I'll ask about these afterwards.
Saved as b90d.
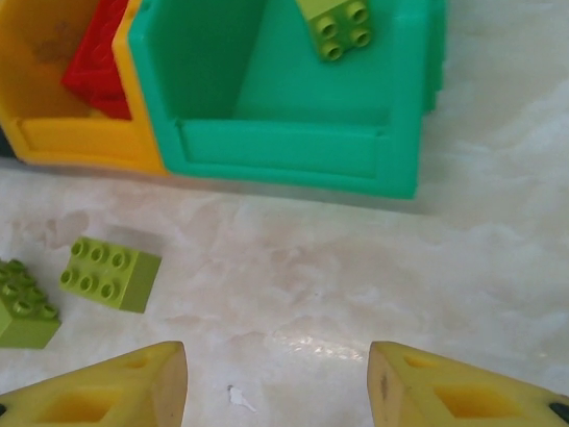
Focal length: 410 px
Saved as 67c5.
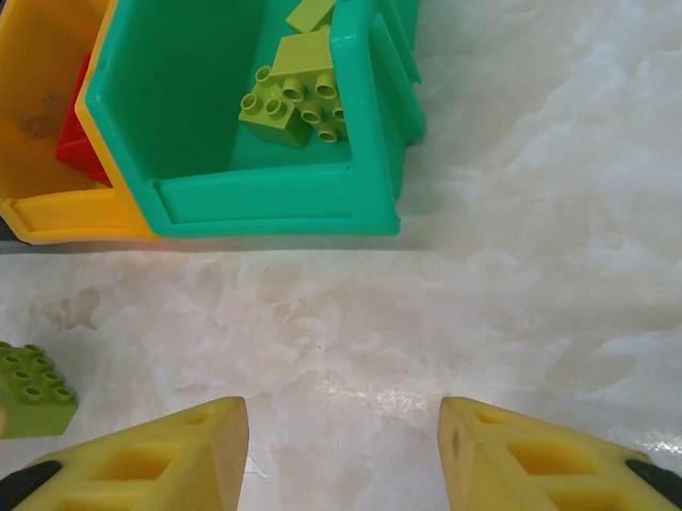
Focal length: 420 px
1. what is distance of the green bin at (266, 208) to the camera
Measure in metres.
0.167 metres
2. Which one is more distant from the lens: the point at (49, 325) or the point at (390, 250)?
the point at (49, 325)
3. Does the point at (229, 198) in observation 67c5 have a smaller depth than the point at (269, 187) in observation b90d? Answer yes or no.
yes
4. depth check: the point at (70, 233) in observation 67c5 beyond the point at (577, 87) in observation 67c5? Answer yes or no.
yes
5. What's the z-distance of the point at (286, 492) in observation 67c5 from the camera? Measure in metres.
0.169 metres
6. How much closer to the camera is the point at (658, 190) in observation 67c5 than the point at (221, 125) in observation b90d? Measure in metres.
0.039 metres
